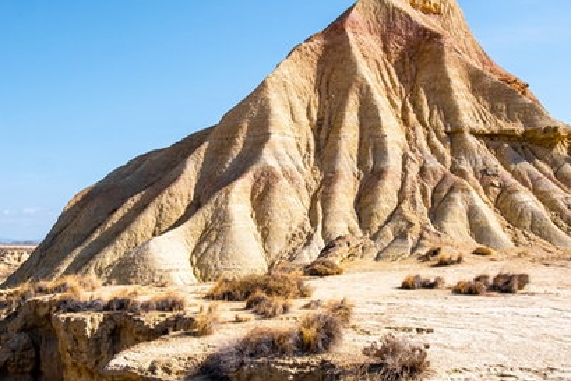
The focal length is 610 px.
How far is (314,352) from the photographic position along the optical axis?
870 cm

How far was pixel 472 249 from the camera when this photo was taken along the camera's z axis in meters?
29.7

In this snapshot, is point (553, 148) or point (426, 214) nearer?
point (426, 214)

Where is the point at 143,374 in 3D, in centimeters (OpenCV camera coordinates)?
(-207, 268, 873)

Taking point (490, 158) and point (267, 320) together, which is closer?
point (267, 320)

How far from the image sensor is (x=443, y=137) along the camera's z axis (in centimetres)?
4006

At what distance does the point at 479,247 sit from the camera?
29.2m

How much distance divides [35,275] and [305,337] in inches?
1119

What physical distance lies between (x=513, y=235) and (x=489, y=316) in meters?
22.3

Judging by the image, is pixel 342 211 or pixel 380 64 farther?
pixel 380 64

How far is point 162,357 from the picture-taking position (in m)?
9.09

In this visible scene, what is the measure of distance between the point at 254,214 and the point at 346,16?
20.2 meters

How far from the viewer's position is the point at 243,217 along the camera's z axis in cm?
3169

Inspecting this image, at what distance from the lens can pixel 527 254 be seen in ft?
93.4

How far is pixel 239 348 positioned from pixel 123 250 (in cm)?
2357

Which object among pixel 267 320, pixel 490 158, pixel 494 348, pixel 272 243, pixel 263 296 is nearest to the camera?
pixel 494 348

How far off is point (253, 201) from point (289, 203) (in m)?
1.99

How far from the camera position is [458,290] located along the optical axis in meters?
16.2

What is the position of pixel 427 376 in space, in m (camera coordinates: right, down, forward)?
(1.83, 2.39, 7.66)

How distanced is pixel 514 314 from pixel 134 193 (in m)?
29.6

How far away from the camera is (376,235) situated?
31958 mm

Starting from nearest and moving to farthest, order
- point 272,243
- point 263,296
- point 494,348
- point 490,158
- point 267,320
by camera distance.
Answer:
1. point 494,348
2. point 267,320
3. point 263,296
4. point 272,243
5. point 490,158

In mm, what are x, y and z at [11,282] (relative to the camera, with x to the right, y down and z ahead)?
(-15040, 5103, 33351)
